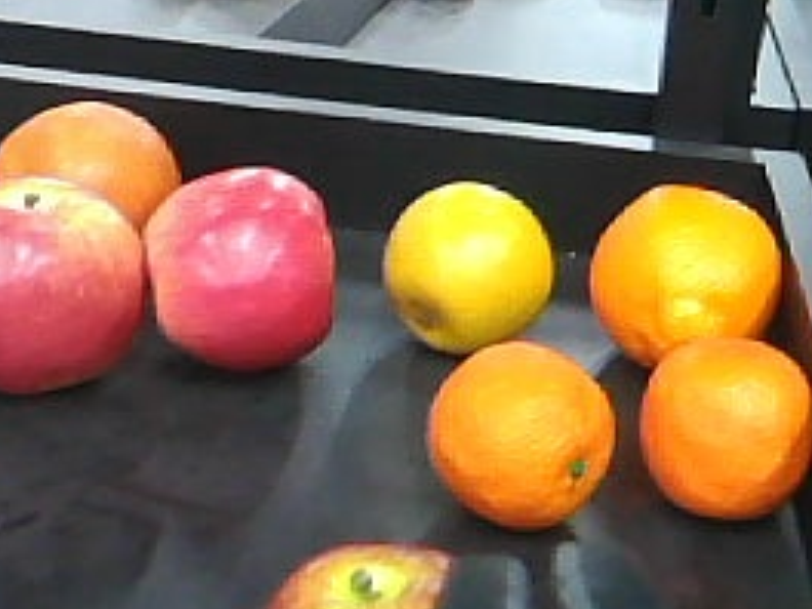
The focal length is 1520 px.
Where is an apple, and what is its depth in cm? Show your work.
Position in the image: (32, 262)
Edge pixels: (30, 176), (30, 392)
Size in pixels = 392 - 176 = 216 px
Real size ≈ 9.5 cm
Depth = focal length × real size / size in pixels = 1520 × 9.5 / 216 = 66.9 cm
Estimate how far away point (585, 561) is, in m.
0.116
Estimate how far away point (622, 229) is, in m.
0.748
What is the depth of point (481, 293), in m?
0.721
